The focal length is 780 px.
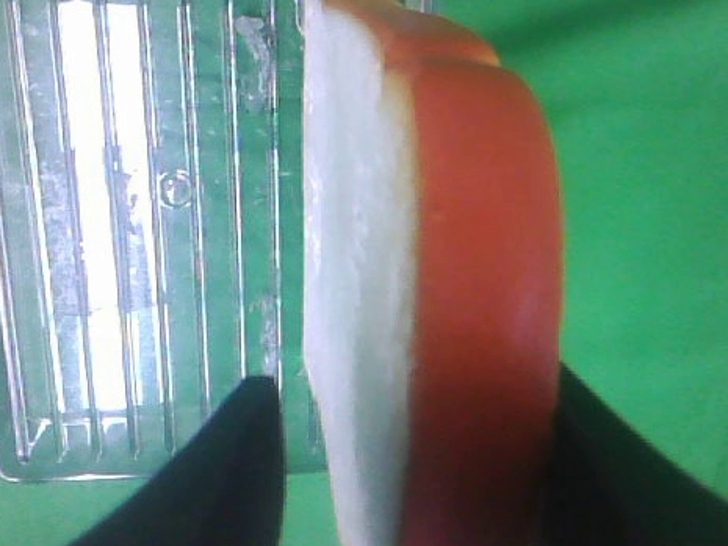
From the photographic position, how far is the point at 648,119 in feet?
0.746

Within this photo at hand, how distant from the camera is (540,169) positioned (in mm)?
90

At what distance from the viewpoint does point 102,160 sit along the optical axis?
22.2cm

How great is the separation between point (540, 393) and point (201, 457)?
4.0cm

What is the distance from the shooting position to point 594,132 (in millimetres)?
228

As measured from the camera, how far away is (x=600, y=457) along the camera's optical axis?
3.53 inches

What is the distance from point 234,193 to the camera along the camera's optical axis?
0.227 m

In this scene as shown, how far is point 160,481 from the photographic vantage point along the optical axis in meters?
0.089

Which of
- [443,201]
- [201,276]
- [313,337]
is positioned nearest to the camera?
[443,201]

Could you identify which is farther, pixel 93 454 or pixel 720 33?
pixel 93 454

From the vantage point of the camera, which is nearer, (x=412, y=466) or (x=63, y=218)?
(x=412, y=466)

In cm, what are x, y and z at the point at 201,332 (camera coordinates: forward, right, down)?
(24.0, -4.9, 1.8)

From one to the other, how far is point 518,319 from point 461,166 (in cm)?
1.9

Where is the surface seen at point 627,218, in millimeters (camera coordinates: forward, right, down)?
(237, 81, -17)

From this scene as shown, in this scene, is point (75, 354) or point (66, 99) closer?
point (66, 99)

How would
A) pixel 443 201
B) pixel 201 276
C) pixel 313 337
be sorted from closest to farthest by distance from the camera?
pixel 443 201, pixel 313 337, pixel 201 276

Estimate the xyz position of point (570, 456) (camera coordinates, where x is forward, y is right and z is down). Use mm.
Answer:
(97, 25, 22)

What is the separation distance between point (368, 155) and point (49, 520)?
0.201 m

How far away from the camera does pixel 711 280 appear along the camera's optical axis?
24.6 centimetres

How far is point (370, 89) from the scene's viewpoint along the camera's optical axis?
11.3cm

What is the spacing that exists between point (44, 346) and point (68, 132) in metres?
0.065

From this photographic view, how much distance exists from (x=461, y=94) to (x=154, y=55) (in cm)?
14.4
